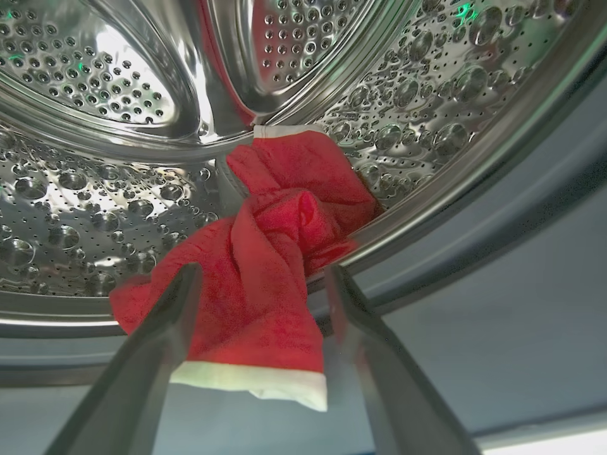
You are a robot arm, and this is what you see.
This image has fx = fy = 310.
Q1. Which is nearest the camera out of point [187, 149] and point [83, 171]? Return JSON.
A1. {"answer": "point [83, 171]"}

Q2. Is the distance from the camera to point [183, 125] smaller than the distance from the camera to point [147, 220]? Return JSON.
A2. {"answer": false}

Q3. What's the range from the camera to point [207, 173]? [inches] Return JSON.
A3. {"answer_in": 14.0}

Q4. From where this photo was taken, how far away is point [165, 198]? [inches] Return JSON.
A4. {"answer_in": 12.8}

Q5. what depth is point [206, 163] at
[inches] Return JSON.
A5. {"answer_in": 14.2}

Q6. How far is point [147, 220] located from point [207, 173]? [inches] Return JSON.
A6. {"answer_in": 3.6}

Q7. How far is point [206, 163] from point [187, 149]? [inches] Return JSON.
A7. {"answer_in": 1.3}

